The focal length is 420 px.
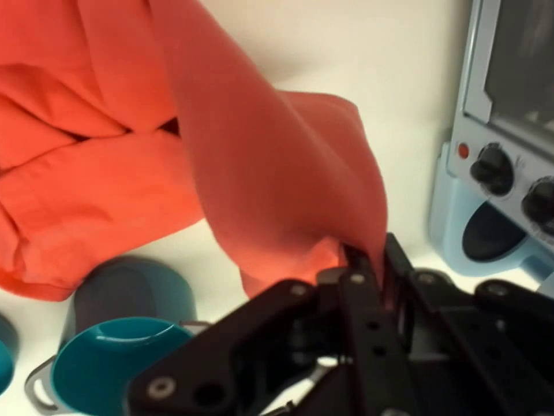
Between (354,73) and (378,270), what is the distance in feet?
0.768

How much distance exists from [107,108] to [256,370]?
224 millimetres

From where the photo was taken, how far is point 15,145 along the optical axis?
0.271 m

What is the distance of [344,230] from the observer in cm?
15.3

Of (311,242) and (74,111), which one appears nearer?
(311,242)

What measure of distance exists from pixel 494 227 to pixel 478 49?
0.660 ft

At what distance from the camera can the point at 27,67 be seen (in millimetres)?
262

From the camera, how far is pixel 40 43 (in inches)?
9.88

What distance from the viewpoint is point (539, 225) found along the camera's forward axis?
282mm

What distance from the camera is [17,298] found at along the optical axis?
0.371 m

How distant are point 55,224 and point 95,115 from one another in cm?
8.2

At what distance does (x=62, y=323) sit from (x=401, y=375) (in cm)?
39.4

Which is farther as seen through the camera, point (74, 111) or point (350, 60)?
point (350, 60)

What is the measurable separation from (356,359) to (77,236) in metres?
0.271

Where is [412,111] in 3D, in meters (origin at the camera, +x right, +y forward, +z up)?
(0.121, 0.374, 0.085)

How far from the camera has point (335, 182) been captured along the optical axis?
156 mm

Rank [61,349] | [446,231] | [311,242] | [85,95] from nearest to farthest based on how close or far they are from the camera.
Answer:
[311,242] < [85,95] < [61,349] < [446,231]

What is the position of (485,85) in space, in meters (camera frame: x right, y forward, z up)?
(0.155, 0.312, 0.091)

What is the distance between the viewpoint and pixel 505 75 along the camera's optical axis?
12.74 inches

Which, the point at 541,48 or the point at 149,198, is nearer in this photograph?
the point at 149,198

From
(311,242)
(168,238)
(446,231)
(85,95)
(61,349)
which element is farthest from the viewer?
(446,231)

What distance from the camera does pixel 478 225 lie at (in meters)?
0.420

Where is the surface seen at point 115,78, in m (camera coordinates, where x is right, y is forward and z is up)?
(-0.100, 0.264, 0.080)
